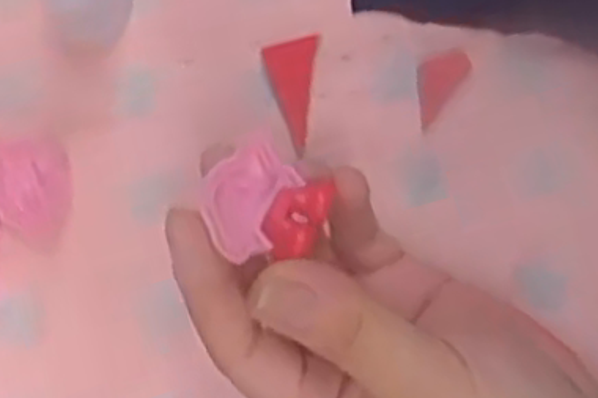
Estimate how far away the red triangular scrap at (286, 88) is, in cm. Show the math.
Edge pixels: (314, 33), (298, 157)
Physical span ≈ 4.5 cm
Apparent span = √((314 − 298)² + (157 − 33)²) = 125 px
Focal length ≈ 980 px
Distance = focal length × physical span ÷ apparent span = 980 × 4.5 ÷ 125 = 35.3 cm
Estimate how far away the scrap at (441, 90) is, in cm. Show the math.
Edge pixels: (468, 57), (420, 121)
Physical span ≈ 2.9 cm
Apparent span = √((468 − 420)² + (121 − 57)²) = 80 px
Distance = focal length × physical span ÷ apparent span = 980 × 2.9 ÷ 80 = 35.5 cm
